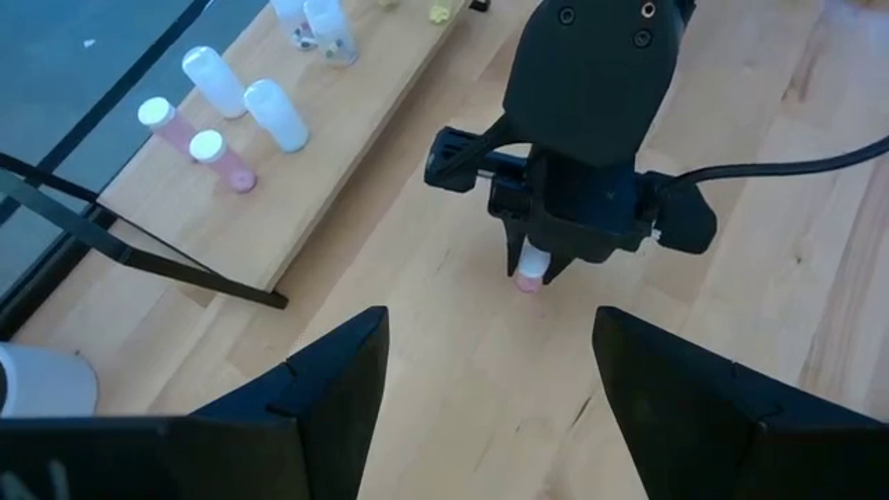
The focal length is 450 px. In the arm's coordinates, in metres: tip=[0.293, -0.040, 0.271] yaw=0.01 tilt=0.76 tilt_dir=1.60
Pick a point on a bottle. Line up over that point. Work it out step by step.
Bottle: pixel (531, 272)
Going straight down, the gripper lands at: (469, 414)
Gap right in the image ≈ 0.047 m
Gap up in the image ≈ 0.097 m
Image right, in the arm's axes = (cos(yaw), sin(yaw)) = (cos(0.01), sin(0.01)) = (1.000, 0.010)
Image up, in the arm's axes = (-sin(yaw), cos(yaw)) = (-0.010, 1.000)
Move = gap right * image right + gap up * image up = 0.047 * (1.000, 0.010) + 0.097 * (-0.010, 1.000) = (0.046, 0.097) m
Goal = tip + move = (0.293, -0.040) + (0.046, 0.097) = (0.339, 0.057) m
Distance to move = sqrt(0.046^2 + 0.097^2) = 0.107 m
Lined up to begin with (within 0.02 m)? 0.107 >= 0.02, so no
